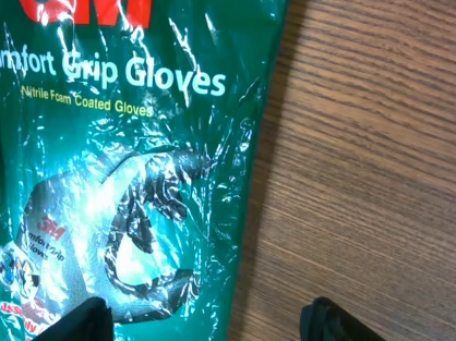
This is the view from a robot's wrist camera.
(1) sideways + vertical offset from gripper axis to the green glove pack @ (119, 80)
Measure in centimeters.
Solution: left 3.4 cm, then up 5.1 cm
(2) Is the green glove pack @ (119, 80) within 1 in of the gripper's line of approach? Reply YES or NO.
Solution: NO
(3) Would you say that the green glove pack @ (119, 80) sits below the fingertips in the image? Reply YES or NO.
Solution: NO
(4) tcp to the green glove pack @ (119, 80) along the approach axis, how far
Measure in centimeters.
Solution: 6.8 cm
